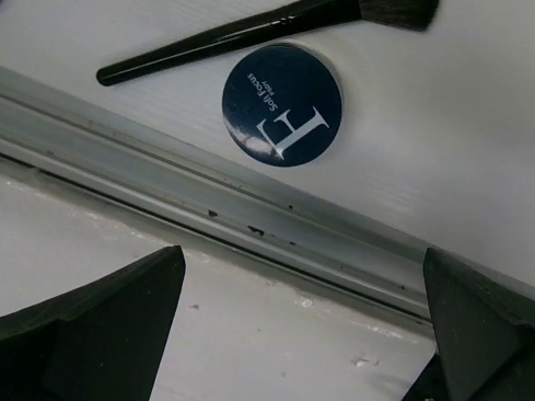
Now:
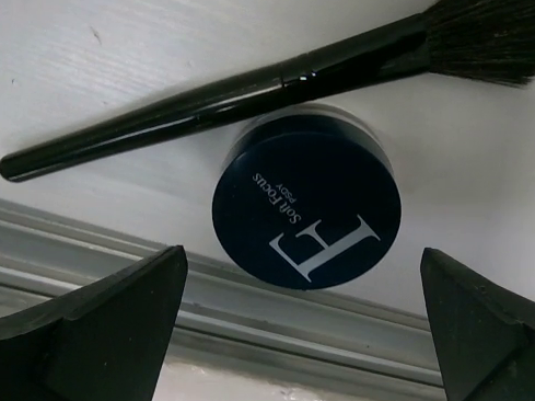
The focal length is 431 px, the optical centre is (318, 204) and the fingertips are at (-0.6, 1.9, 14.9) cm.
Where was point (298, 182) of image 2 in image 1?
[276, 80]
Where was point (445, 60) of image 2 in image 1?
[370, 9]
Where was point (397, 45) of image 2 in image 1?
[341, 1]
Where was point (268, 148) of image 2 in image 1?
[259, 58]
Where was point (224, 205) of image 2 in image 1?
[230, 97]
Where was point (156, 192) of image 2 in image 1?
[191, 99]
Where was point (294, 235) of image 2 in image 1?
[273, 120]
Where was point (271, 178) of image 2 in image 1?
[259, 76]
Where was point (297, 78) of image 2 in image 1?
[279, 19]
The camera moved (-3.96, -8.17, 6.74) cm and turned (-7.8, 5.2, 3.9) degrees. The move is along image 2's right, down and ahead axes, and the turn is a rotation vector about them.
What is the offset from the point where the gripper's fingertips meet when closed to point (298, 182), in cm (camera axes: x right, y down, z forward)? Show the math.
In image 1: (276, 80)
Lens distortion: small
Without the rotation = (276, 80) rotated by (7.8, -5.2, -3.9) degrees = (222, 16)
Disparity in y = 16 − 182 = -166 px
Pixels from centre = 16 − 204 = -188 px
Depth = (focal length × move down − pixels from centre × move ahead) ÷ disparity = (431 × (-8.17) − (-188) × 6.74) ÷ (-166) = (-3521.27 − (-1267.12)) ÷ (-166) = -2254.15 ÷ (-166) = 13.6 cm
Right of the camera = (x − centre x) × depth ÷ focal length = (298 − 318) × 13.6 ÷ 431 = -0.6 cm
Down from the camera = (y − centre y) × depth ÷ focal length = (182 − 204) × 13.6 ÷ 431 = -0.7 cm
From the fingertips = (right, down, depth) − fingertips = (-0.6, -0.7, 13.6) − (-0.6, 1.9, 14.9) = (0.0, -2.6, -1.3) cm
Between the fingers? no
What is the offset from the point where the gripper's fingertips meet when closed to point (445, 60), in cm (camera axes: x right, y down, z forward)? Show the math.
In image 1: (370, 9)
Lens distortion: small
Without the rotation = (370, 9) rotated by (7.8, -5.2, -3.9) degrees = (317, -67)
Disparity in x = 317 − 445 = -128 px
Pixels from centre = 317 − 318 = -1 px
Depth = (focal length × move right − pixels from centre × move ahead) ÷ disparity = (431 × (-3.96) − (-1) × 6.74) ÷ (-128) = (-1706.76 − (-6.74)) ÷ (-128) = -1700.02 ÷ (-128) = 13.3 cm
Right of the camera = (x − centre x) × depth ÷ focal length = (445 − 318) × 13.3 ÷ 431 = 3.9 cm
Down from the camera = (y − centre y) × depth ÷ focal length = (60 − 204) × 13.3 ÷ 431 = -4.4 cm
From the fingertips = (right, down, depth) − fingertips = (3.9, -4.4, 13.3) − (-0.6, 1.9, 14.9) = (4.5, -6.3, -1.6) cm
Between the fingers? no
